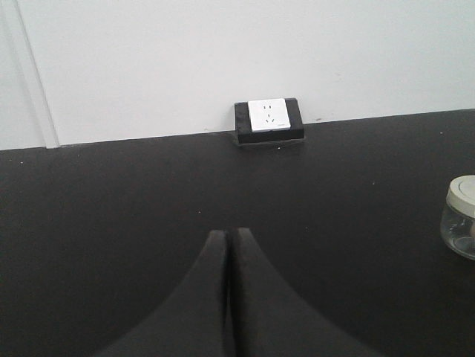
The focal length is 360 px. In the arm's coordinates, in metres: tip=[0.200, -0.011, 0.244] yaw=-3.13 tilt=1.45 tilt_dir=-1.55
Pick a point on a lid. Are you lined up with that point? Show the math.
Lid: at (461, 197)
Spot straight below the gripper: below the picture
Gap right in the picture: about 0.256 m
Gap up in the picture: about 0.247 m
Picture right, in the arm's axes = (cos(yaw), sin(yaw)) = (cos(-3.13), sin(-3.13)) = (-1.000, -0.012)
Picture up, in the arm's axes = (-sin(yaw), cos(yaw)) = (0.012, -1.000)
Move = gap right * picture right + gap up * picture up = 0.256 * (-1.000, -0.012) + 0.247 * (0.012, -1.000) = (-0.253, -0.250) m
Target = tip + move = (0.200, -0.011) + (-0.253, -0.250) = (-0.053, -0.261) m
Distance to move = sqrt((-0.253)^2 + (-0.250)^2) = 0.356 m
Lined up (within 0.02 m)? 0.356 >= 0.02, so no
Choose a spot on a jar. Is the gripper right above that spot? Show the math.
Jar: at (457, 224)
Spot straight below the gripper: below the picture
Gap right in the picture: about 0.258 m
Gap up in the picture: about 0.242 m
Picture right, in the arm's axes = (cos(yaw), sin(yaw)) = (cos(-3.13), sin(-3.13)) = (-1.000, -0.012)
Picture up, in the arm's axes = (-sin(yaw), cos(yaw)) = (0.012, -1.000)
Move = gap right * picture right + gap up * picture up = 0.258 * (-1.000, -0.012) + 0.242 * (0.012, -1.000) = (-0.255, -0.245) m
Target = tip + move = (0.200, -0.011) + (-0.255, -0.245) = (-0.055, -0.256) m
Distance to move = sqrt((-0.255)^2 + (-0.245)^2) = 0.354 m
Lined up (within 0.02 m)? 0.354 >= 0.02, so no
